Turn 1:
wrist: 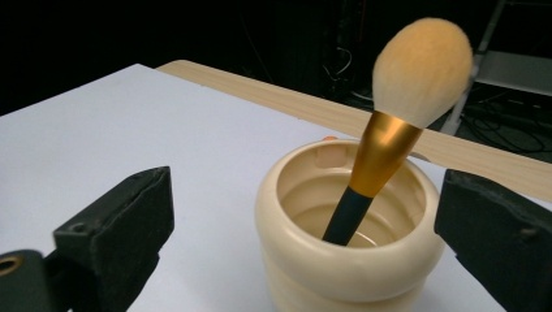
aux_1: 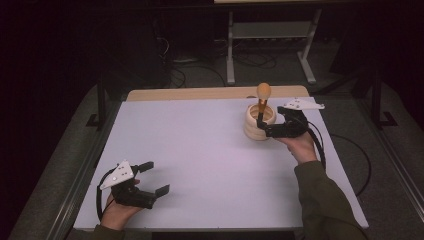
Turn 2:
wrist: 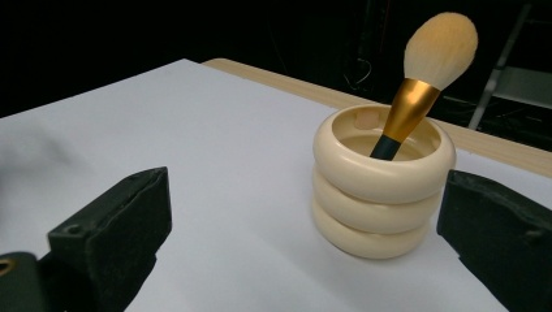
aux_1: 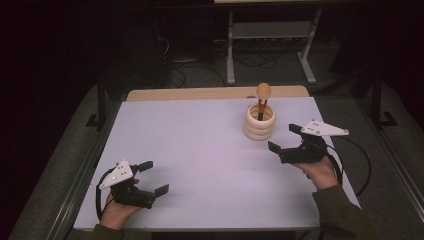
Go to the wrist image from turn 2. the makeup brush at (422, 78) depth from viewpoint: 20.3 centimetres
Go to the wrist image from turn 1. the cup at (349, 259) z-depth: 12.4 centimetres
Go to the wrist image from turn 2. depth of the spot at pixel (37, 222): 28.2 centimetres
